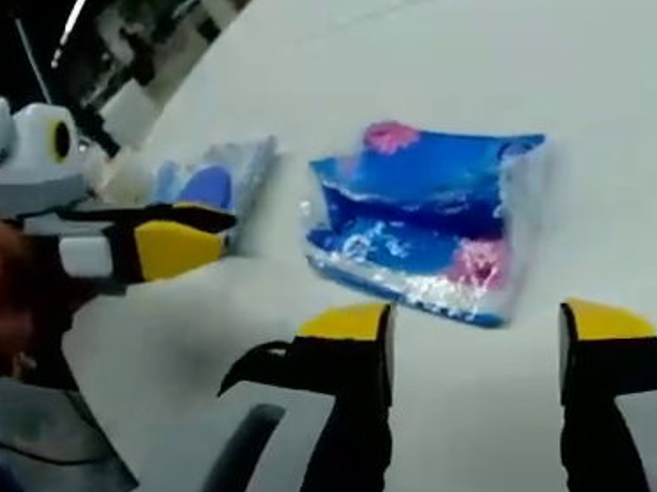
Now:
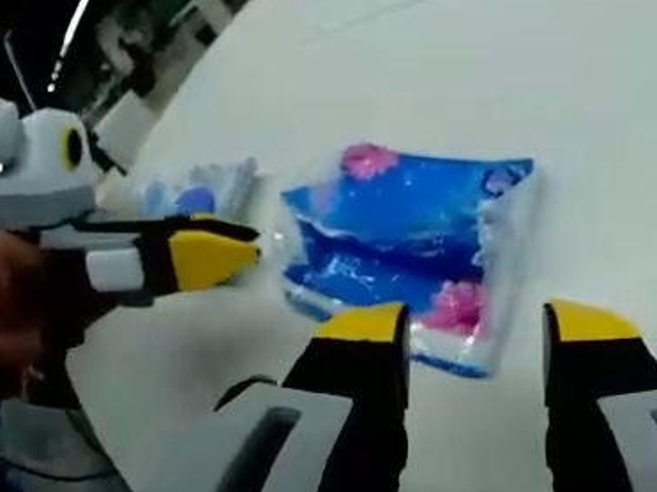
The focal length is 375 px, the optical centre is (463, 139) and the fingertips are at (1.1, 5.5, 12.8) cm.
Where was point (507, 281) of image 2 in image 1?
[525, 228]
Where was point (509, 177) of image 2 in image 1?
[523, 149]
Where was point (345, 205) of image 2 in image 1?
[370, 173]
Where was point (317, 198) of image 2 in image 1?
[343, 167]
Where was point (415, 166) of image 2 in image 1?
[435, 141]
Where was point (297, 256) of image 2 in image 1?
[321, 222]
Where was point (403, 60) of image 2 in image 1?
[419, 51]
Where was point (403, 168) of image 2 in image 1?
[424, 143]
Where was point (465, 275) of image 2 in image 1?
[483, 233]
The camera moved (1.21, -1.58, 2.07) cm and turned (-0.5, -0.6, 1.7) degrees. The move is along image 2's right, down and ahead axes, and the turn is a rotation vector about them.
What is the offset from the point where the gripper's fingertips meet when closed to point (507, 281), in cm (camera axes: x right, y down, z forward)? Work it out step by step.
Match in image 1: (525, 228)
Lens distortion: too large to triangulate
Depth by eye ≈ 15.5 cm
Right of the camera ≈ 1.9 cm
Down from the camera ≈ 6.3 cm
Offset = (right, down, depth) - fingertips = (1.9, 6.3, 15.5) - (1.1, 5.5, 12.8) = (0.8, 0.8, 2.7) cm
Would the fingertips close on that exact spot? no
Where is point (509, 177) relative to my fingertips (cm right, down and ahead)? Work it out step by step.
Match in image 1: (523, 149)
Lens distortion: small
Corrected for the turn = (523, 149) rotated by (0.5, 0.6, -1.7) degrees = (527, 144)
Shift in y = 144 - 177 = -33 px
Pixels from centre = 144 - 139 = 5 px
Depth = (focal length · move down - pixels from centre · move ahead) / shift = (375 · (-1.58) - 5 · 2.07) / (-33) = (-592.5 - 10.35) / (-33) = -602.85 / (-33) = 18.3 cm
Right of the camera = (x - centre x) · depth / focal length = (509 - 463) · 18.3 / 375 = 2.2 cm
Down from the camera = (y - centre y) · depth / focal length = (177 - 139) · 18.3 / 375 = 1.9 cm
Offset = (right, down, depth) - fingertips = (2.2, 1.9, 18.3) - (1.1, 5.5, 12.8) = (1.1, -3.6, 5.5) cm
Would the fingertips close on that exact spot? no
